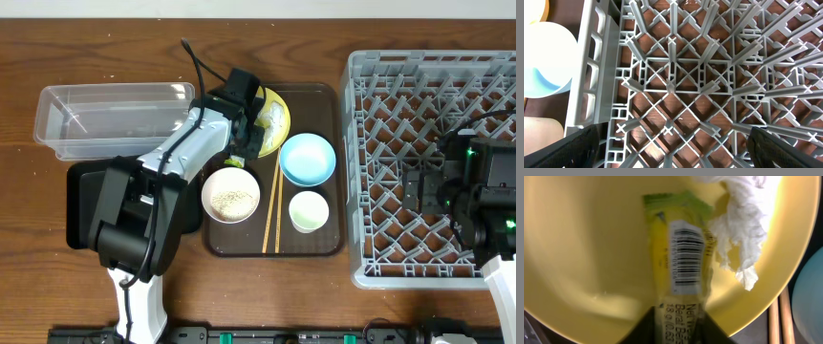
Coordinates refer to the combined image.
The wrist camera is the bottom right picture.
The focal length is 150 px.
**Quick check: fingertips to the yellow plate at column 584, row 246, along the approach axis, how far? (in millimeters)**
21 mm

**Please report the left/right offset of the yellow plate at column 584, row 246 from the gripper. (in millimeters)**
Left by 57 mm

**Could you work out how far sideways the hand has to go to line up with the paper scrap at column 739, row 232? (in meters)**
Right by 0.038 m

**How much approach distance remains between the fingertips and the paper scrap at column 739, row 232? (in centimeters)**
1.3 cm

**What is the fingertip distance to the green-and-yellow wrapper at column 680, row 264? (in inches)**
1.6 in

